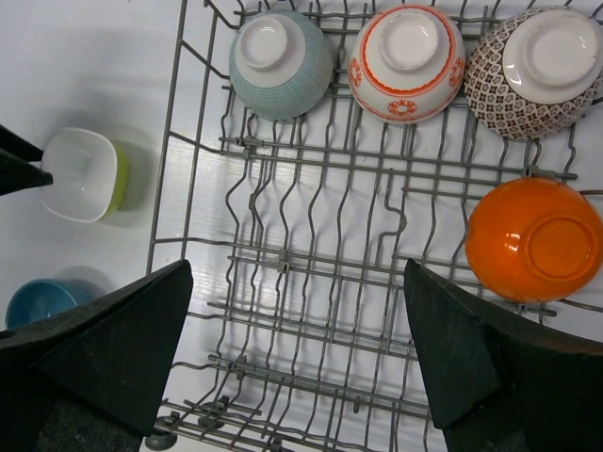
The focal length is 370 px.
Which lies at a shorter distance from the camera: the grey bowl at <532, 72> or the blue bowl at <38, 299>?
The grey bowl

Does the point at <497, 276> lie farther from the camera than the point at <155, 246>? (yes/no)
No

I want to know how far the point at <290, 146> is from the point at <196, 175>. Answer in centimeters.
11.9 centimetres

how far is it the grey bowl at <532, 72> to the blue bowl at <38, 299>
Answer in centimeters.
58.9 centimetres

how far away is the point at <320, 378> from the point at <155, 246>
Answer in centimeters.
24.7 centimetres

Is the gap between the camera and the point at <196, 175> smaller than 100 centimetres? (yes/no)
Yes

More than 30 centimetres between the camera and the point at <92, 67>? (yes/no)
Yes

What's the z-distance of the point at <290, 146> from the camera (centimeters)?
40.1 centimetres

